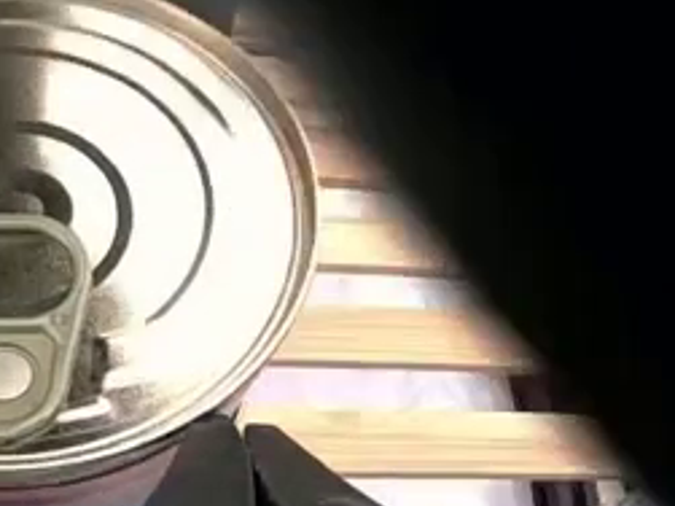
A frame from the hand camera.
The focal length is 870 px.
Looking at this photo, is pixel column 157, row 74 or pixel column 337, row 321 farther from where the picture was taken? From the camera's viewpoint, the farther of pixel column 157, row 74 and pixel column 337, row 321 is pixel column 337, row 321.
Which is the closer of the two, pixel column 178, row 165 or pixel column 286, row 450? Between pixel column 178, row 165 and pixel column 286, row 450, the one more in the foreground is pixel column 286, row 450.
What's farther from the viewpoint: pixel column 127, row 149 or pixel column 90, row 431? Comparing how far pixel column 127, row 149 and pixel column 90, row 431 are from the camera, the farther is pixel column 127, row 149.
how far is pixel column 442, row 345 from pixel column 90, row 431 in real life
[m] Between pixel column 90, row 431 and pixel column 442, row 345, the distance is 0.122 metres.
